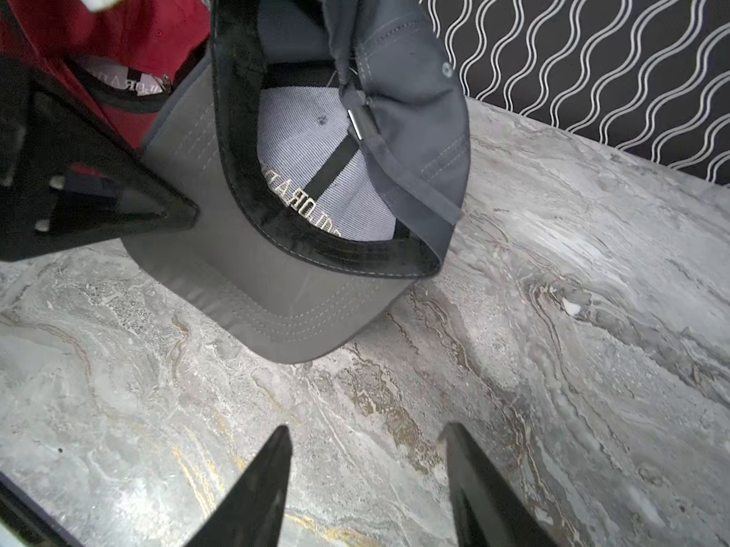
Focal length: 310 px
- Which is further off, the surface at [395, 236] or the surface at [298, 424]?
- The surface at [298, 424].
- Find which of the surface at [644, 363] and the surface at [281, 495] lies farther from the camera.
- The surface at [644, 363].
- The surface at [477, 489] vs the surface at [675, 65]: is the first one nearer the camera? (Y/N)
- Y.
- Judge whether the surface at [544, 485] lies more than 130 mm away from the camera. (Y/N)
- Y.
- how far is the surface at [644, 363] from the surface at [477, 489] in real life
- 393 mm.
